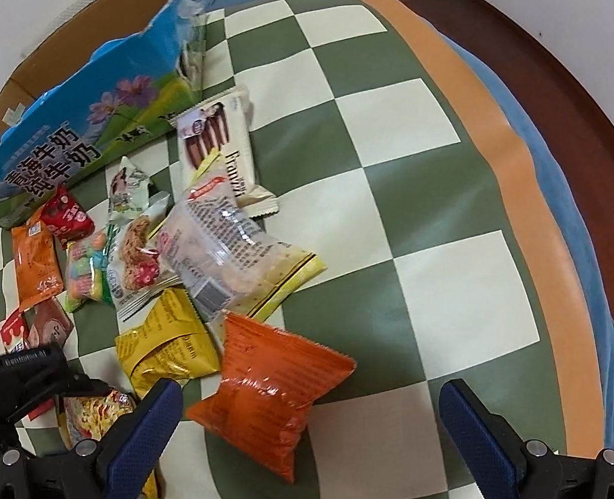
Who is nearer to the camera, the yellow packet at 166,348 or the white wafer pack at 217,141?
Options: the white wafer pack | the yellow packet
the yellow packet
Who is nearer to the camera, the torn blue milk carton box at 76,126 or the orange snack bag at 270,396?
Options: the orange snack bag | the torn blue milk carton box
the orange snack bag
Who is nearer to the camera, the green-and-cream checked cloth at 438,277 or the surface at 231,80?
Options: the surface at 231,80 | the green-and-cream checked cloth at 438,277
the green-and-cream checked cloth at 438,277
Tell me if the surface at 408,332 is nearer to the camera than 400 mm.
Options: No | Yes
Yes
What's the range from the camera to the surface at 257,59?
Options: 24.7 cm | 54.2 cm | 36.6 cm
24.7 cm
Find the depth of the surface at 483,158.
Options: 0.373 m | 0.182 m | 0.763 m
0.182 m
